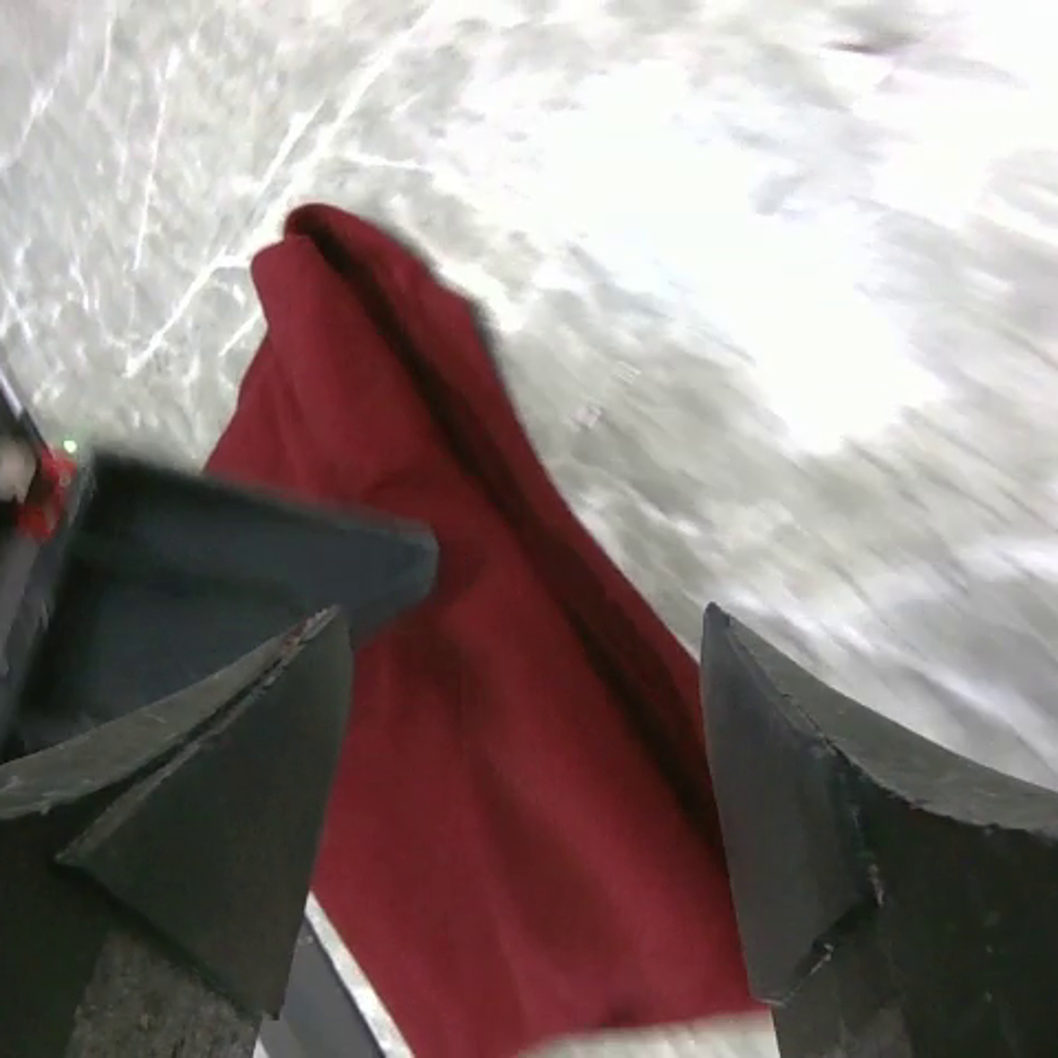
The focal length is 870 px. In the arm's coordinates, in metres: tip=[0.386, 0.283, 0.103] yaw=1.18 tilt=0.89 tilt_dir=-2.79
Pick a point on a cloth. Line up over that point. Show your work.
Cloth: at (523, 871)
Going straight down, the gripper lands at: (755, 529)
Gap right in the image ~ -0.060 m
Gap up in the image ~ -0.116 m
Image right, in the arm's axes = (cos(yaw), sin(yaw)) = (cos(1.18), sin(1.18)) = (0.381, 0.925)
Image up, in the arm's axes = (-sin(yaw), cos(yaw)) = (-0.925, 0.381)
Move = gap right * image right + gap up * image up = -0.060 * (0.381, 0.925) + (-0.116) * (-0.925, 0.381) = (0.084, -0.100) m
New position = tip + move = (0.386, 0.283) + (0.084, -0.100) = (0.470, 0.183) m
Length of the move = sqrt(0.084**2 + (-0.100)**2) = 0.131 m
Lined up before moving (within 0.02 m)? 0.131 >= 0.02, so no
